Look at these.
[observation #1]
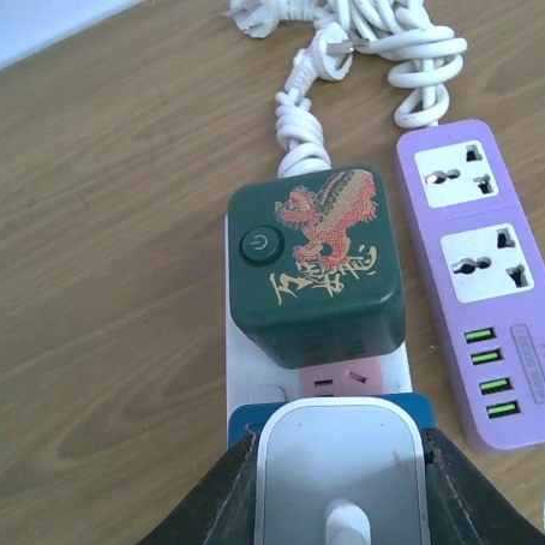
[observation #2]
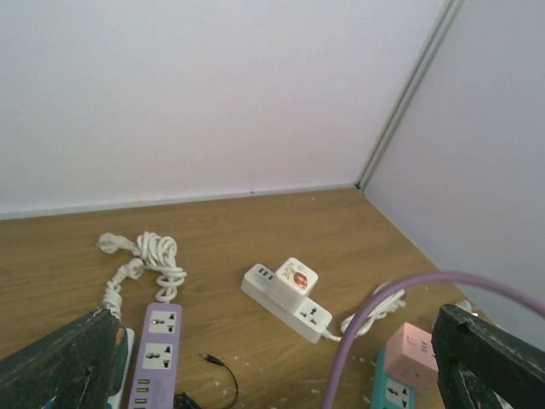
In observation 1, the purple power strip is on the right.
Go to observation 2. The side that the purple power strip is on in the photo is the left.
